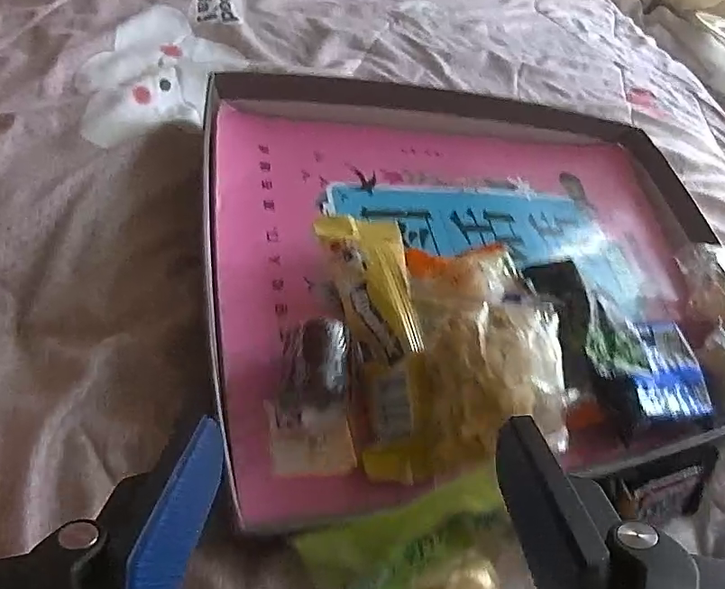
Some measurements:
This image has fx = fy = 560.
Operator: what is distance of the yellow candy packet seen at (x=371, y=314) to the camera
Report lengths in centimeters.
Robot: The camera is 21.3 cm from the yellow candy packet seen at (x=371, y=314).
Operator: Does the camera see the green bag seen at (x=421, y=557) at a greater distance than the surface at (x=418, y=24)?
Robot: nope
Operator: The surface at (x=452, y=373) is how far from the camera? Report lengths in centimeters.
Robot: I'd say 18.4 cm.
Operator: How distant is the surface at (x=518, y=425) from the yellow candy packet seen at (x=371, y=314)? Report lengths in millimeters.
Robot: About 109 mm.
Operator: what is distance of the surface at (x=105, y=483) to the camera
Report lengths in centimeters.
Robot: Depth: 16.0 cm.
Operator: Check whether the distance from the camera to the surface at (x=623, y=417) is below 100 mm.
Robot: nope
